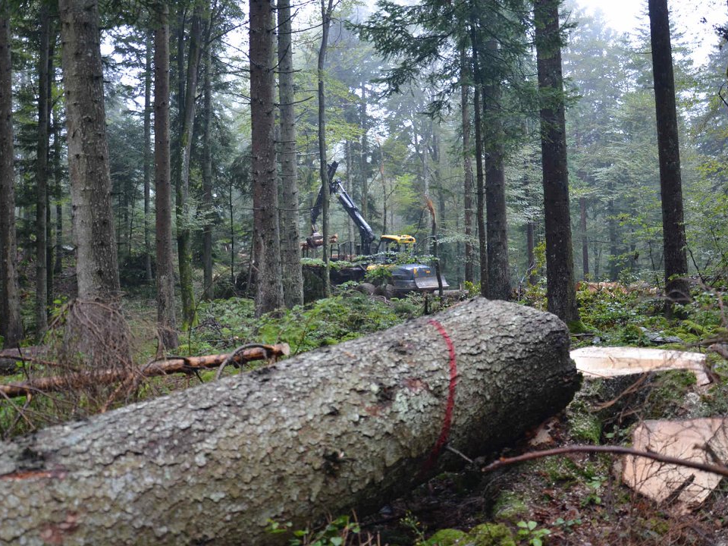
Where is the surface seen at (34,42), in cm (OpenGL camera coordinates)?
(-891, 624, -1399)

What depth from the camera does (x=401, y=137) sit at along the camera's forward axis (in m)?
36.4

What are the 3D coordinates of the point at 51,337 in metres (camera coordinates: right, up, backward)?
(-2.33, -0.48, -3.86)

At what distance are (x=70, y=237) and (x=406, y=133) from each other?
2247 centimetres

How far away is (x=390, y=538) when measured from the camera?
322 centimetres

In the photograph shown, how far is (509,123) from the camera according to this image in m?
12.0

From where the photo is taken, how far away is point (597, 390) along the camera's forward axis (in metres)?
4.42

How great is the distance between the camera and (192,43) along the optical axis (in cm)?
1426

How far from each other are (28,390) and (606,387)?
14.5ft

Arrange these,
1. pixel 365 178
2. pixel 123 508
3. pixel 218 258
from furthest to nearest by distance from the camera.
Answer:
pixel 365 178
pixel 218 258
pixel 123 508

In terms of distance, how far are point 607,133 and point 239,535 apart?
3474 centimetres

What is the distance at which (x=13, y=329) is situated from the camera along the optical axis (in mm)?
11620

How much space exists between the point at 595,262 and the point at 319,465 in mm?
33788

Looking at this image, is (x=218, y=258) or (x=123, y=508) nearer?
(x=123, y=508)

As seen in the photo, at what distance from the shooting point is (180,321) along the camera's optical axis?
529 inches

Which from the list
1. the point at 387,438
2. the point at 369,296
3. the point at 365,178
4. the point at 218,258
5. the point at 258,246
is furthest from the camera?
the point at 365,178

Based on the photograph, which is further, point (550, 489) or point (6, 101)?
point (6, 101)

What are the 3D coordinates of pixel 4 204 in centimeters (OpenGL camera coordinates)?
(-803, 153, -1155)

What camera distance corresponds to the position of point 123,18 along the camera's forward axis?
306 inches

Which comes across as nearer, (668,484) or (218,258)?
(668,484)

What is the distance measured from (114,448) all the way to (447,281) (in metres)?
26.2

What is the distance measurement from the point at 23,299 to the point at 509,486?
1963cm

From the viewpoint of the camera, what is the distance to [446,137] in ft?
127
